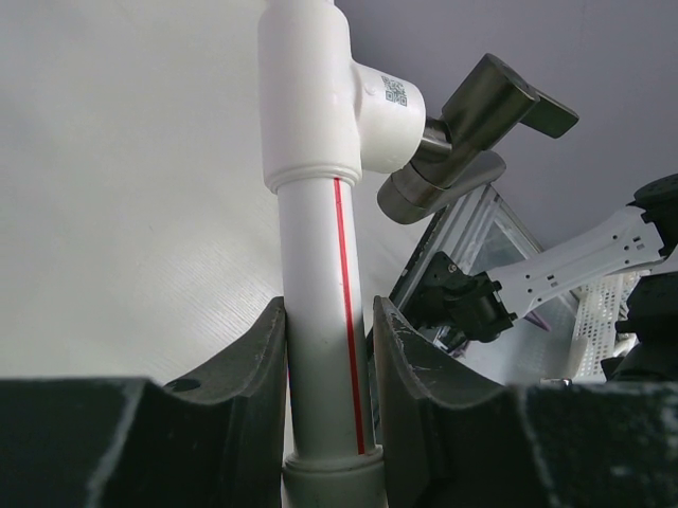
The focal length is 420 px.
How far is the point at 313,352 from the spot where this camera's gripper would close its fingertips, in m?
0.032

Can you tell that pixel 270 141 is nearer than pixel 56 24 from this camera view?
Yes

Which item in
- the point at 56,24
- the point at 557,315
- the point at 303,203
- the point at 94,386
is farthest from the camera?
the point at 557,315

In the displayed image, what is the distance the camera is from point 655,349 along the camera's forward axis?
29.3 cm

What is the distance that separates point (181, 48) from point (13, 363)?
417 millimetres

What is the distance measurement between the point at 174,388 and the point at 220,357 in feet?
0.062

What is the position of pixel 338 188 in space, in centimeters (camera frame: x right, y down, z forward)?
(-0.1, -2.2, 13.3)

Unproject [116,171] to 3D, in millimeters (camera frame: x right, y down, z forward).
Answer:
(-259, -98, 470)

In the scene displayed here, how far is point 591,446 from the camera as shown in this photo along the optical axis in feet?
0.101

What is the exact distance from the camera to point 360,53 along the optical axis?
73.7 cm

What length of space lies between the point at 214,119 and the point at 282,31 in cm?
44.2

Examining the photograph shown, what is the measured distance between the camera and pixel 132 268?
460 millimetres

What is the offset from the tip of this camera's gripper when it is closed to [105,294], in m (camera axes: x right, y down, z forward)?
(-0.253, 0.023, 0.292)

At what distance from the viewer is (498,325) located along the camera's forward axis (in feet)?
1.825

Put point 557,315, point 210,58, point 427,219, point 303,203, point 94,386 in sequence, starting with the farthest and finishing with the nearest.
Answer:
point 557,315 > point 427,219 > point 210,58 > point 303,203 > point 94,386

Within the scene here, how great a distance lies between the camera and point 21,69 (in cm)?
44.1

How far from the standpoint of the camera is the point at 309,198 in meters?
0.129

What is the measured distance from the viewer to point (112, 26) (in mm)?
499

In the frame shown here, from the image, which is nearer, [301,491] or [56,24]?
[301,491]

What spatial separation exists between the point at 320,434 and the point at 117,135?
1.583 feet

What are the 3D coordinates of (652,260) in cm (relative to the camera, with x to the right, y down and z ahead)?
(34.8, 0.4, 46.1)

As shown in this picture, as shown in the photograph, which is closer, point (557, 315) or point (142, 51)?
point (142, 51)

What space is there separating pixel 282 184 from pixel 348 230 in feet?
0.087

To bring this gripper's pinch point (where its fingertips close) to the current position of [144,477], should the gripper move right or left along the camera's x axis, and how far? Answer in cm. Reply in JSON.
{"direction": "left", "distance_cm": 1.7}

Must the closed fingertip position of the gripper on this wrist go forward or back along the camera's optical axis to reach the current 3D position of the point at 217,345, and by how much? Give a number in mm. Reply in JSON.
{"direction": "forward", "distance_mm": 340}

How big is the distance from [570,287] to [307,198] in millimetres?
500

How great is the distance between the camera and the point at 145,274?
464 mm
